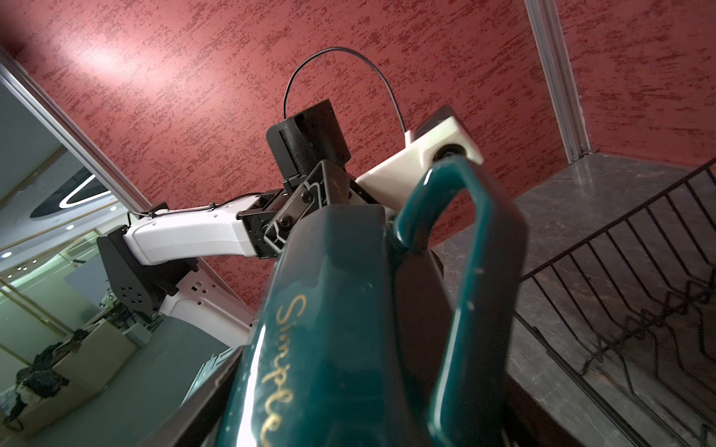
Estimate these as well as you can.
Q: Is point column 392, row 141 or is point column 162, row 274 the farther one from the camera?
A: point column 392, row 141
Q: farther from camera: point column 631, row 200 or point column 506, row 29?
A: point column 506, row 29
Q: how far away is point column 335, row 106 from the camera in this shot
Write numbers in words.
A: sixty centimetres
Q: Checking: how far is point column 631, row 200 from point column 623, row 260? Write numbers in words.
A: fourteen centimetres
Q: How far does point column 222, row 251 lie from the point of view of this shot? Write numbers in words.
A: thirty centimetres
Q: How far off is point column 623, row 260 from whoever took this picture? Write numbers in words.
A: thirty-eight centimetres
